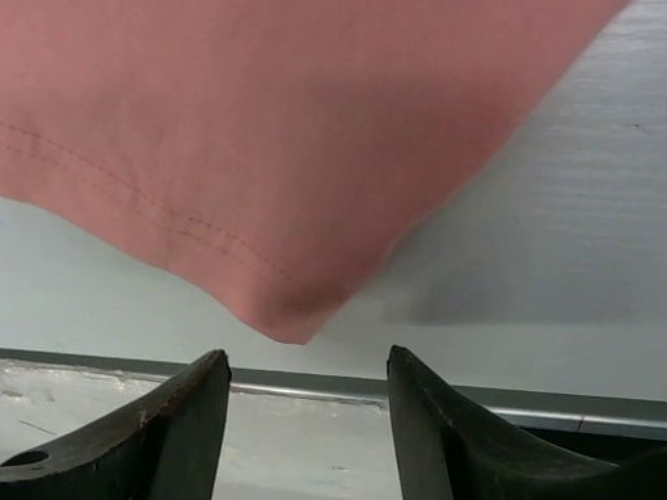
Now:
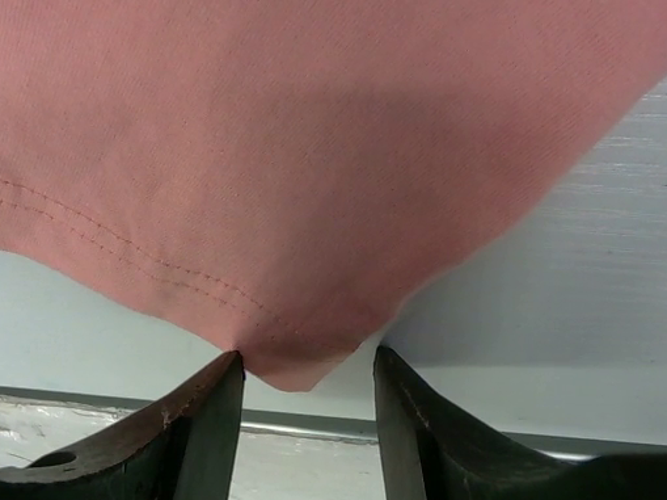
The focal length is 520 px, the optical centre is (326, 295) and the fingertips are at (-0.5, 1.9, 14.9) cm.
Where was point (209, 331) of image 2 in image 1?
[210, 282]
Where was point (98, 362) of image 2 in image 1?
[107, 320]
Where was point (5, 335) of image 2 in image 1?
[19, 293]
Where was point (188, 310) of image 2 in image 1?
[190, 260]
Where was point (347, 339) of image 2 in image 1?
[341, 287]
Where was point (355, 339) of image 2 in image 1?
[348, 287]
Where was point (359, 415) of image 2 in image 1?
[355, 373]
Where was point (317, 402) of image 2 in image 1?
[313, 359]
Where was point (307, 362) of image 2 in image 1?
[303, 311]
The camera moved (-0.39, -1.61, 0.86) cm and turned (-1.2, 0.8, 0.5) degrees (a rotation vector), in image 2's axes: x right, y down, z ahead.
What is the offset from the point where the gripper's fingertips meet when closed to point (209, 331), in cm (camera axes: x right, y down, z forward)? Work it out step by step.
Match in image 1: (210, 282)
Lens distortion: small
Corrected for the turn = (210, 282) rotated by (1.2, -0.8, -0.5) degrees = (202, 272)
Shift in y = 272 - 331 = -59 px
Pixels from centre = 272 - 295 = -23 px
Depth = (focal length × move down - pixels from centre × move ahead) / shift = (520 × (-1.61) - (-23) × 0.86) / (-59) = (-837.2 - (-19.78)) / (-59) = -817.42 / (-59) = 13.9 cm
Right of the camera = (x - centre x) × depth / focal length = (209 - 326) × 13.9 / 520 = -3.1 cm
Down from the camera = (y - centre y) × depth / focal length = (331 - 295) × 13.9 / 520 = 1.0 cm
Offset = (right, down, depth) - fingertips = (-3.1, 1.0, 13.9) - (-0.5, 1.9, 14.9) = (-2.6, -0.9, -1.0) cm
Between the fingers? maybe
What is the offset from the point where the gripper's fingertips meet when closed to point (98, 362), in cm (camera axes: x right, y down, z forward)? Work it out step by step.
Match in image 1: (107, 320)
Lens distortion: small
Corrected for the turn = (107, 320) rotated by (1.2, -0.8, -0.5) degrees = (99, 311)
Shift in y = 311 - 362 = -51 px
Pixels from centre = 311 - 295 = 16 px
Depth = (focal length × move down - pixels from centre × move ahead) / shift = (520 × (-1.61) - 16 × 0.86) / (-51) = (-837.2 - 13.76) / (-51) = -850.96 / (-51) = 16.7 cm
Right of the camera = (x - centre x) × depth / focal length = (98 - 326) × 16.7 / 520 = -7.3 cm
Down from the camera = (y - centre y) × depth / focal length = (362 - 295) × 16.7 / 520 = 2.2 cm
Offset = (right, down, depth) - fingertips = (-7.3, 2.2, 16.7) - (-0.5, 1.9, 14.9) = (-6.8, 0.3, 1.8) cm
Between the fingers? no
